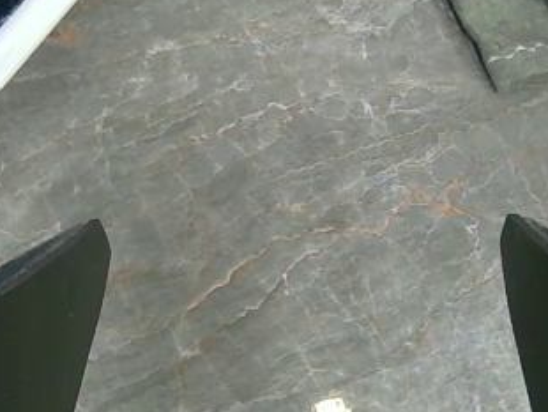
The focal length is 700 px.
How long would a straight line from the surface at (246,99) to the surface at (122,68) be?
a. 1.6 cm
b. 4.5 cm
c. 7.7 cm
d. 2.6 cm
c. 7.7 cm

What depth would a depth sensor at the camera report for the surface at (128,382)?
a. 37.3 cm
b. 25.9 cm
a. 37.3 cm

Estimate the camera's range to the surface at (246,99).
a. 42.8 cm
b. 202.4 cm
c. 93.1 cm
a. 42.8 cm

